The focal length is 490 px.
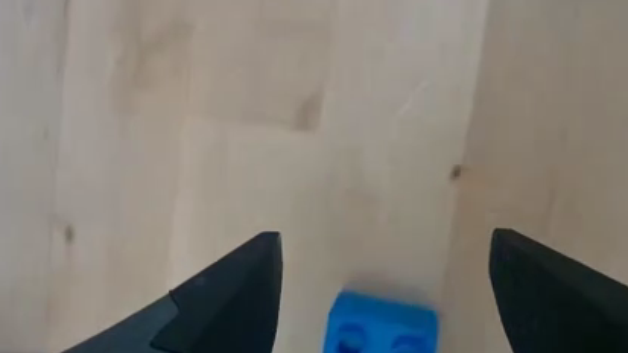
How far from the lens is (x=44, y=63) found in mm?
178

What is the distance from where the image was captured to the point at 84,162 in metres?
0.18

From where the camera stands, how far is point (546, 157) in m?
0.14

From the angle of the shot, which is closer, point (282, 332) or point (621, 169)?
point (621, 169)

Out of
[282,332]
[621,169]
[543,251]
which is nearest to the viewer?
[543,251]

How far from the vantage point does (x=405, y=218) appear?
152mm

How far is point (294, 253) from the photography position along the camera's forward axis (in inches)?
6.32

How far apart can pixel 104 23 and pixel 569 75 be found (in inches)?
5.96

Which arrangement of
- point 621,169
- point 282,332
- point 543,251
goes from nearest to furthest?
point 543,251, point 621,169, point 282,332

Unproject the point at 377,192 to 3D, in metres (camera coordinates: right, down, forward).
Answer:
(0.020, 0.005, 0.153)

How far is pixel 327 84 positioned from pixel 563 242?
0.09 metres

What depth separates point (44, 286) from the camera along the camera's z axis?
0.18m

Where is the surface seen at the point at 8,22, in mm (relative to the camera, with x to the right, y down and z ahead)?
(-108, -55, 180)

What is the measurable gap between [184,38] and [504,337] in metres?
0.14

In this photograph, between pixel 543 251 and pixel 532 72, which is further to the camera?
pixel 532 72

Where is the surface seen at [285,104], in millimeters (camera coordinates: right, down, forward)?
(-9, -23, 159)

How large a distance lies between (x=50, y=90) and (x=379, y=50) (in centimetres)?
11.6

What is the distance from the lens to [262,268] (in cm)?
8.8

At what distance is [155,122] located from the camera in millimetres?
169

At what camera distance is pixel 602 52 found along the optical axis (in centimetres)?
13.6

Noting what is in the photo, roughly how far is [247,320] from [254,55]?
0.333 feet

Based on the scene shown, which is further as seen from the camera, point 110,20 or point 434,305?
point 110,20
